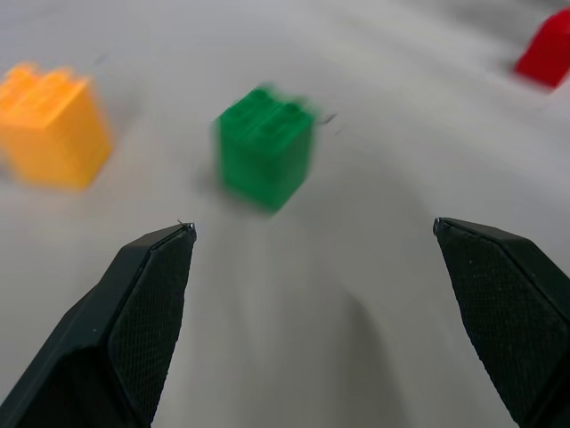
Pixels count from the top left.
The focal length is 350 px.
**Question:** Are the camera and the red cube located at (x=545, y=50) less than 11 cm apart? Return a boolean.
**Answer:** False

**Question:** Estimate the camera's range to point (x=288, y=181).
**Answer:** 15.4 cm.

**Question:** Am I right that point (x=313, y=203) is closer to the camera than point (x=236, y=295), or not? Return a boolean.
**Answer:** False

